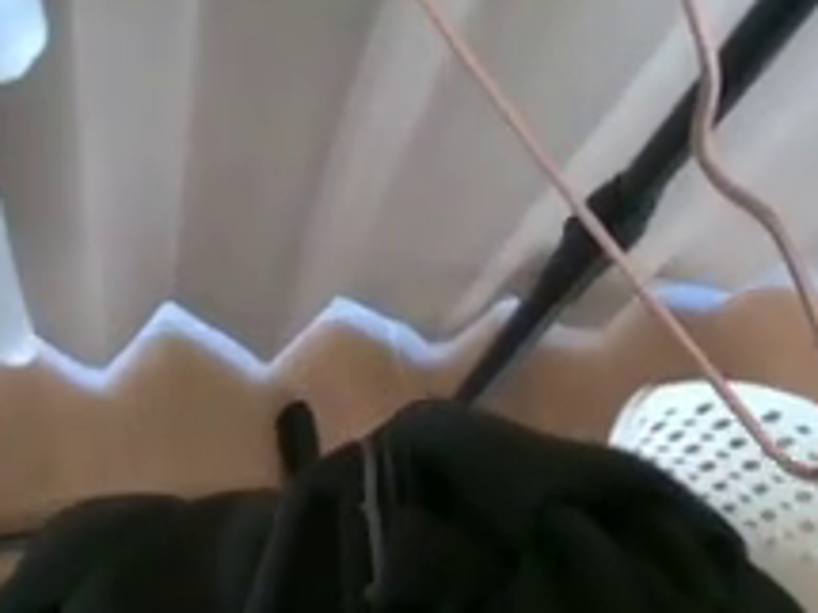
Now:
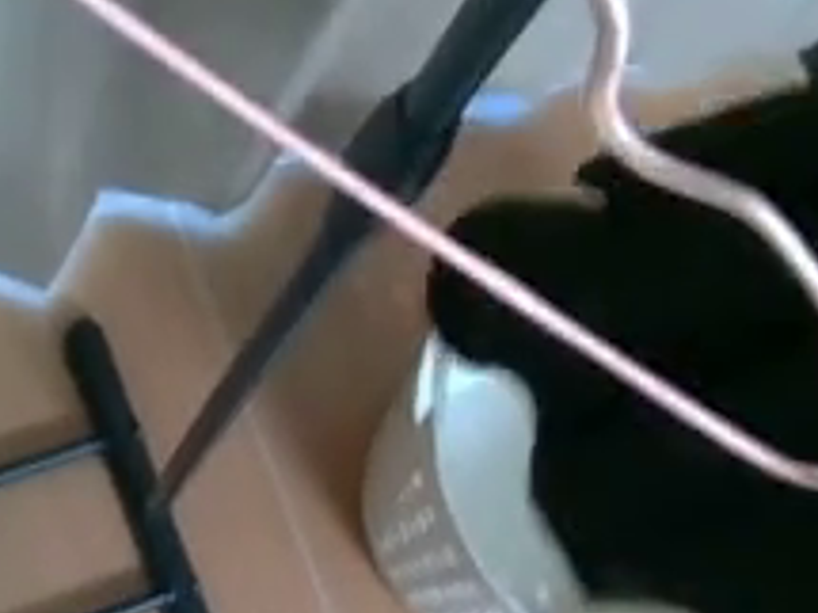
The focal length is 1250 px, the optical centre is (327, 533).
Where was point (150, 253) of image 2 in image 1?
[366, 360]
